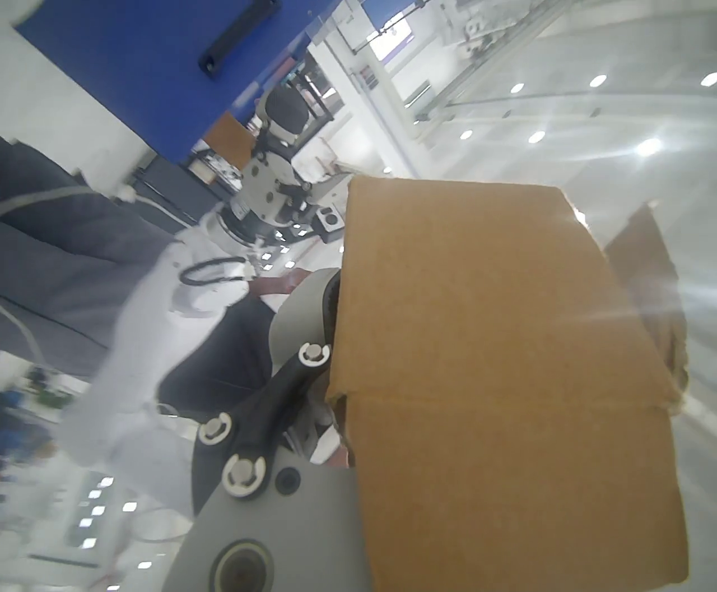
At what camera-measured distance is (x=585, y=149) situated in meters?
3.900

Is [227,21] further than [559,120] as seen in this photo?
No

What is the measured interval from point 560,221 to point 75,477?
18.222 feet

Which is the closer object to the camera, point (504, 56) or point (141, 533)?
point (141, 533)

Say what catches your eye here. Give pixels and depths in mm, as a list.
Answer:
- carton [493,347]: 64 mm

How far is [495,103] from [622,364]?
22.423 feet

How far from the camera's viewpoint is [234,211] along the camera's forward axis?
30.5cm

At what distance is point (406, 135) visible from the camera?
5.585 m

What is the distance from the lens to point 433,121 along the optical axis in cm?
584.8

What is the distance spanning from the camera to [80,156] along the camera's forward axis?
2.095 meters

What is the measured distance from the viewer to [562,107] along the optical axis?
4097mm

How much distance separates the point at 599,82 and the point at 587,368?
20.314ft

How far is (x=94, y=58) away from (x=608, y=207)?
545.3cm

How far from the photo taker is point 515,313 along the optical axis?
0.227ft

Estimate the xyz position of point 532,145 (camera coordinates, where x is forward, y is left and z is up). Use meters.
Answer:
(4.593, -3.279, 2.672)

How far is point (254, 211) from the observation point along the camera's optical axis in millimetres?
294

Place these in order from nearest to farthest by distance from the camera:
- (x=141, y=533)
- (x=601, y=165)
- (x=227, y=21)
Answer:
1. (x=227, y=21)
2. (x=141, y=533)
3. (x=601, y=165)

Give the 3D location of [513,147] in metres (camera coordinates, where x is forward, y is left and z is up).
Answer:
(4.870, -3.093, 2.770)
